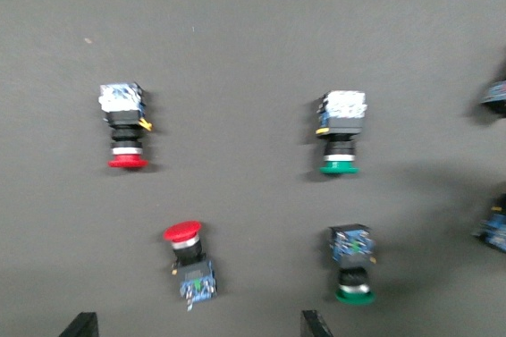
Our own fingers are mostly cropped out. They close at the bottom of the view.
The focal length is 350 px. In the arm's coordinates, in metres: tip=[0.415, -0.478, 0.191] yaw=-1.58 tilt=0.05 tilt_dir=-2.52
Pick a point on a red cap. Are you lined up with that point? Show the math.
Red cap: pixel (185, 231)
Spot straight below the gripper: (207, 237)
Gap right in the picture ~ -0.021 m
Gap up in the picture ~ 0.014 m
Picture right, in the arm's axes = (cos(yaw), sin(yaw)) = (cos(-1.58), sin(-1.58)) = (-0.009, -1.000)
Picture up, in the arm's axes = (-sin(yaw), cos(yaw)) = (1.000, -0.009)
Move = gap right * picture right + gap up * picture up = -0.021 * (-0.009, -1.000) + 0.014 * (1.000, -0.009) = (0.014, 0.021) m
Target = tip + move = (0.415, -0.478) + (0.014, 0.021) = (0.429, -0.457) m
Length of the move = sqrt(0.014**2 + 0.021**2) = 0.025 m
Lined up (within 0.02 m)? 0.025 >= 0.02, so no
